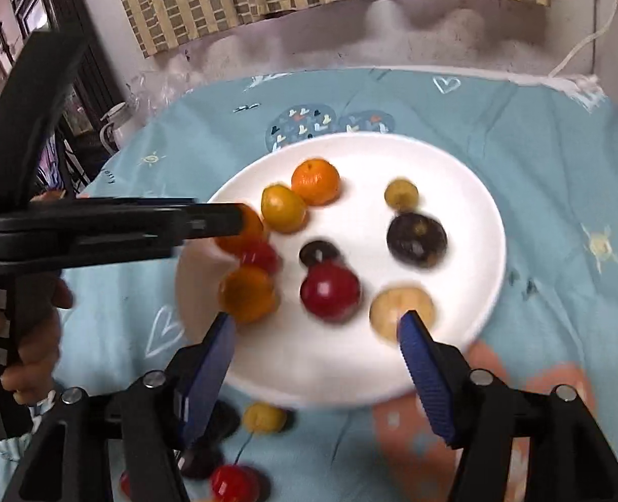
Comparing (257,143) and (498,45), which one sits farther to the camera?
(498,45)

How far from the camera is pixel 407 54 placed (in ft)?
2.655

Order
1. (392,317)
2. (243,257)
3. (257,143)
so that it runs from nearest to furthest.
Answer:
(392,317)
(243,257)
(257,143)

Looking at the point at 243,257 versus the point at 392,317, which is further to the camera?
the point at 243,257

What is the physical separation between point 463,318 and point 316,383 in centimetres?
9.7

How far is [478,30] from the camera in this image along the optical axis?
0.642 meters

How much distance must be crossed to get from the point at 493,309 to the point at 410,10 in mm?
916

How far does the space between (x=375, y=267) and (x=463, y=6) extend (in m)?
0.889

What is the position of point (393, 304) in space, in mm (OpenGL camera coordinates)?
(49, -31, -176)

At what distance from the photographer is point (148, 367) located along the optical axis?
0.750 feet

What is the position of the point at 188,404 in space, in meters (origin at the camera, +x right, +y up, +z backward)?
(-0.031, -0.039, -0.068)

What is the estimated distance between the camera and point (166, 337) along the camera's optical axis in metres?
0.245

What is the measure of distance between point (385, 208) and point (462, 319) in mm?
126

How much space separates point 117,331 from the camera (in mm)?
258

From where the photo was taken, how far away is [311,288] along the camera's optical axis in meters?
0.191

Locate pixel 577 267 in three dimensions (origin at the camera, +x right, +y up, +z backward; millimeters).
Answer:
(201, -15, -170)

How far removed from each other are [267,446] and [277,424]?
0.073 feet

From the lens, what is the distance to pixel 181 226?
0.403 ft

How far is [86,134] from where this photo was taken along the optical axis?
1337 millimetres

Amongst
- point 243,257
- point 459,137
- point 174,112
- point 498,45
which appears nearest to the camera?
point 243,257

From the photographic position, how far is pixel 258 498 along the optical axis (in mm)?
140

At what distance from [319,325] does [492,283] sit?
0.119 m

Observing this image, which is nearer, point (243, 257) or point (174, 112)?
point (243, 257)
